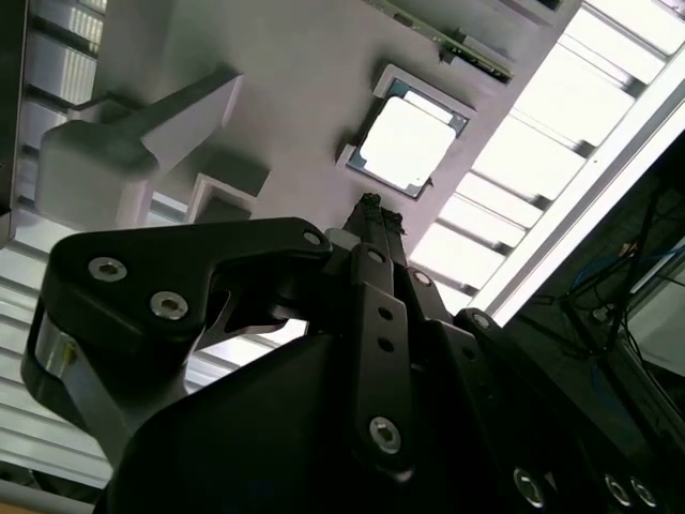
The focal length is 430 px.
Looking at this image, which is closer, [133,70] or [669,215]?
[133,70]

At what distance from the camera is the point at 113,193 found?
0.121 meters

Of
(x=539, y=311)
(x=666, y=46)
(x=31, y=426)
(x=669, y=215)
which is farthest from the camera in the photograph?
(x=539, y=311)

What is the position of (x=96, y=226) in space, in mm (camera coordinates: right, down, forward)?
(-74, -9, 127)

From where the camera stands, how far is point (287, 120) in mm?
246

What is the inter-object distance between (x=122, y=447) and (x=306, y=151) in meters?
0.214

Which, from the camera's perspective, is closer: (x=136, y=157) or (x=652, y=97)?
(x=136, y=157)

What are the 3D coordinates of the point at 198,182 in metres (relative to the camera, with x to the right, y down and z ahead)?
(-0.076, -0.039, 0.227)

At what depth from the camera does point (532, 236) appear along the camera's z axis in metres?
0.287

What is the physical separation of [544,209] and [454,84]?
0.351ft

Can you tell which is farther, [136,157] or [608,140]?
[608,140]

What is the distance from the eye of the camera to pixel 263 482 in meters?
0.056

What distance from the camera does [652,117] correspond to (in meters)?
0.243

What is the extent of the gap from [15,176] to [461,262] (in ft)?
0.972

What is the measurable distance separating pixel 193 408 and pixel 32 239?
1.042ft

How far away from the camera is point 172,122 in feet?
0.515

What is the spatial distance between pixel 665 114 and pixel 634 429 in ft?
6.166

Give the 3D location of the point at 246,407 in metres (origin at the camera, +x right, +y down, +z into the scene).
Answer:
(-0.014, 0.023, 0.065)

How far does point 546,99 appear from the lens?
0.240m

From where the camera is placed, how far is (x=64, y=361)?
74 millimetres

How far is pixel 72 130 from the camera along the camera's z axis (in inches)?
4.66

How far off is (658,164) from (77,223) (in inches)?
51.96

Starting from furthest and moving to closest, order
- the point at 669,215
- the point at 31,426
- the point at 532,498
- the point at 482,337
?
1. the point at 669,215
2. the point at 31,426
3. the point at 482,337
4. the point at 532,498
